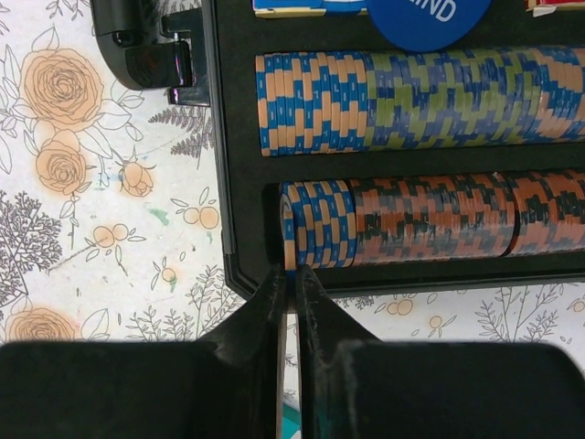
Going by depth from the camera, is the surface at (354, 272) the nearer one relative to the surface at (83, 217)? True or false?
True
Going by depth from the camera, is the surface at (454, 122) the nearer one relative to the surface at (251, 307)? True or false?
False
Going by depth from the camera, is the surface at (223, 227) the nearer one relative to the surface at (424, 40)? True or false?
False
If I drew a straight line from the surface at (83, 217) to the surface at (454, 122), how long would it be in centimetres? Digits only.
19.4
